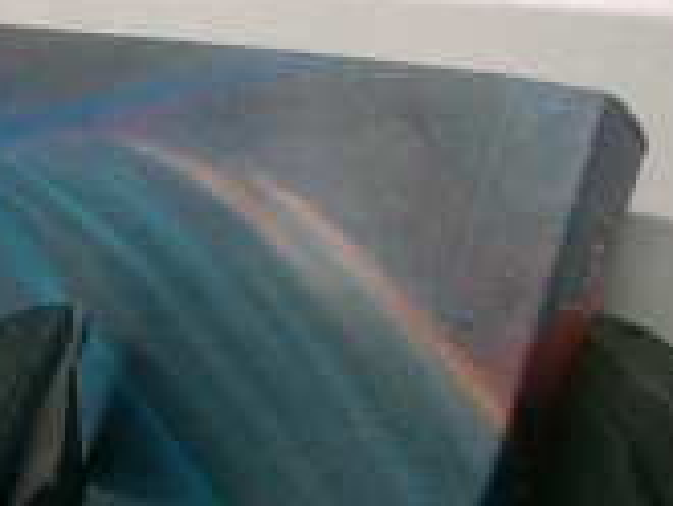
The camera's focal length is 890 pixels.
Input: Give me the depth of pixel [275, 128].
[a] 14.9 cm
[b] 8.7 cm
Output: [b] 8.7 cm
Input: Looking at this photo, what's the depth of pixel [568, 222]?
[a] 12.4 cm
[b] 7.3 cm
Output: [b] 7.3 cm
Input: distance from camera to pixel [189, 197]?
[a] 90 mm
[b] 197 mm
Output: [a] 90 mm
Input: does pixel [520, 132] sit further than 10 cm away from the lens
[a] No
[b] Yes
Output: [a] No
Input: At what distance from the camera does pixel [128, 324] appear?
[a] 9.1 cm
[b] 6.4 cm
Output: [a] 9.1 cm
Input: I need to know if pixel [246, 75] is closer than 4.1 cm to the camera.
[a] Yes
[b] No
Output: [b] No
